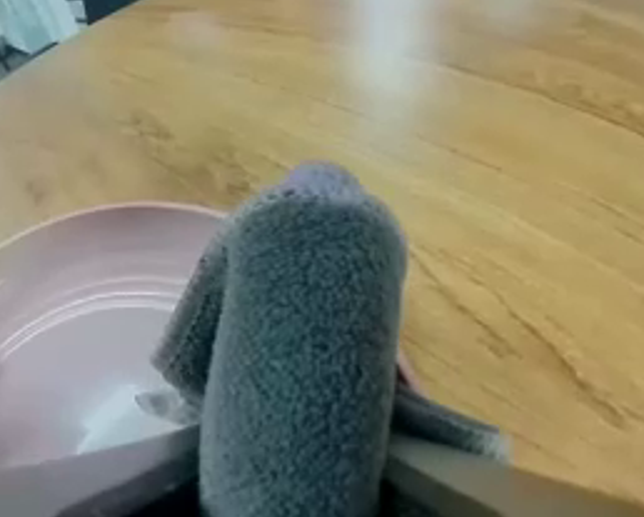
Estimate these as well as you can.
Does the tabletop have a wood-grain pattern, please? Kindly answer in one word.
Yes
Report the depth difference of the spot at (x=46, y=283) with respect to the spot at (x=545, y=340).
2.1 cm
How much deeper does the spot at (x=26, y=88) sit in the image than the grey cloth at (x=295, y=380)?
28.9 cm
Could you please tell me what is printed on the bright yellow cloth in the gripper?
The cloth in the gripper is grey rather than yellow, and no print is visible on it.
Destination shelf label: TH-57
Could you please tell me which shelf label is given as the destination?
The destination shelf label is TH-57.
For this image, determine the depth of the plate at (x=38, y=343).
15.1 cm
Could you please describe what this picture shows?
A gripper holds a folded grey cloth in front of a pink plate on a wooden table.
